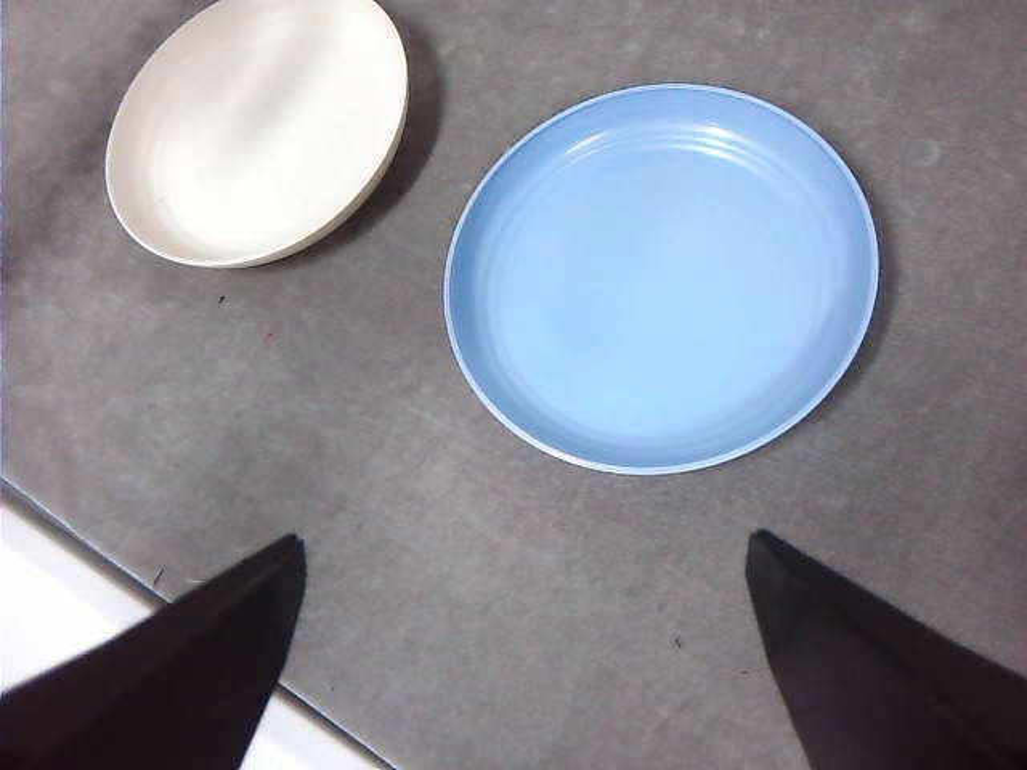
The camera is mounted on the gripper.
In terms of distance to the camera, between the blue plate at [660, 273] and the white plate at [255, 129] the larger belongs to the white plate.
The real width of the blue plate at [660, 273] is roughly 20 cm.
Measured in 3D, the distance from the white plate at [255, 129] to the blue plate at [660, 273] is 27 cm.
